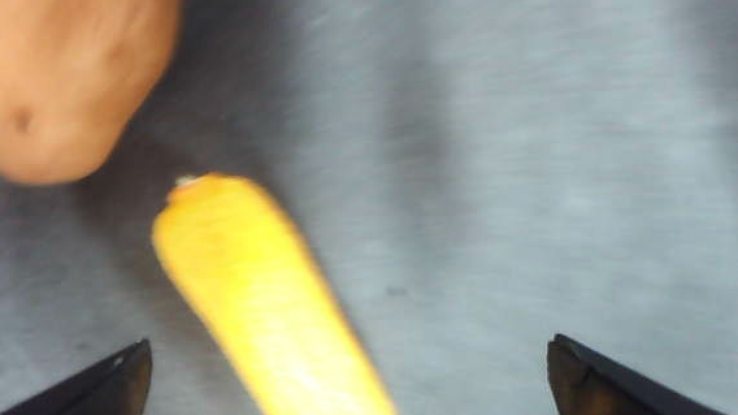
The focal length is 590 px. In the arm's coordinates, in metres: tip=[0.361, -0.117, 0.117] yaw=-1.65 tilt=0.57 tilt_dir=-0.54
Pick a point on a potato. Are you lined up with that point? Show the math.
Potato: pixel (57, 22)
Where the gripper would land: (298, 347)
Offset right in the picture ≈ -0.074 m
Offset up in the picture ≈ 0.094 m
Picture right, in the arm's axes = (cos(yaw), sin(yaw)) = (cos(-1.65), sin(-1.65)) = (-0.079, -0.997)
Picture up, in the arm's axes = (-sin(yaw), cos(yaw)) = (0.997, -0.079)
Move = offset right × picture right + offset up × picture up = -0.074 × (-0.079, -0.997) + 0.094 × (0.997, -0.079) = (0.100, 0.066) m
Target = tip + move = (0.361, -0.117) + (0.100, 0.066) = (0.461, -0.051) m
Distance to move = √(0.100² + 0.066²) = 0.120 m
Lined up (within 0.02 m)? 0.120 ≥ 0.02, so no
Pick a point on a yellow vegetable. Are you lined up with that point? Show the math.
Yellow vegetable: pixel (235, 256)
Where the gripper would land: (298, 347)
Offset right in the picture ≈ -0.021 m
Offset up in the picture ≈ 0.029 m
Picture right, in the arm's axes = (cos(yaw), sin(yaw)) = (cos(-1.65), sin(-1.65)) = (-0.079, -0.997)
Picture up, in the arm's axes = (-sin(yaw), cos(yaw)) = (0.997, -0.079)
Move = offset right × picture right + offset up × picture up = -0.021 × (-0.079, -0.997) + 0.029 × (0.997, -0.079) = (0.031, 0.019) m
Target = tip + move = (0.361, -0.117) + (0.031, 0.019) = (0.392, -0.098) m
Distance to move = √(0.031² + 0.019²) = 0.036 m
Lined up (within 0.02 m)? 0.036 ≥ 0.02, so no
